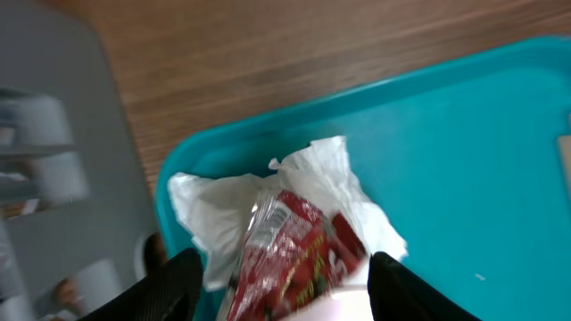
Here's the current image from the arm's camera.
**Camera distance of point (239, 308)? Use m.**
About 0.167 meters from the camera.

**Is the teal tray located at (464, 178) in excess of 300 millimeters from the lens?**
No

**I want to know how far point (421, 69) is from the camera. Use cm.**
17.9 centimeters from the camera.

